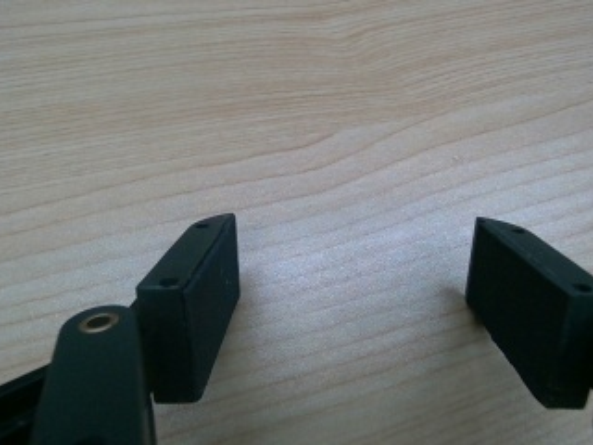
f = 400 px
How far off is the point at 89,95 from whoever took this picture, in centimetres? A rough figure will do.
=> I'd say 15 centimetres.
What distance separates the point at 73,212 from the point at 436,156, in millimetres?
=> Just about 114 millimetres.
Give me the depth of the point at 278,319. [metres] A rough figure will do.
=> It's about 0.10 metres away.
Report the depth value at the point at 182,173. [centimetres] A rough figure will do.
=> The point at 182,173 sits about 13 centimetres away.
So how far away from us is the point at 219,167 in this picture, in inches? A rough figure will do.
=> It's roughly 5 inches from the lens.
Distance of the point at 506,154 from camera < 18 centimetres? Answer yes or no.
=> yes
